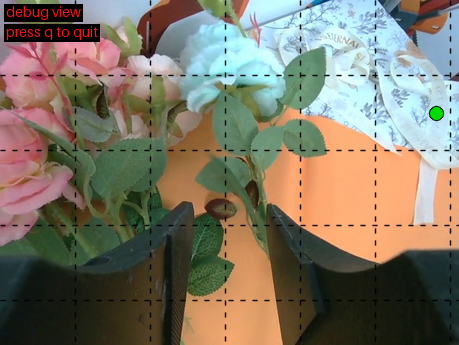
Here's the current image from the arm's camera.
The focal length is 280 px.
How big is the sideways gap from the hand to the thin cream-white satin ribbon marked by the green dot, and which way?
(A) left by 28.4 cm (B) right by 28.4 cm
B
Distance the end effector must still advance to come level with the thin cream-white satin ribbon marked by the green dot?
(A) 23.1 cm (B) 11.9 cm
A
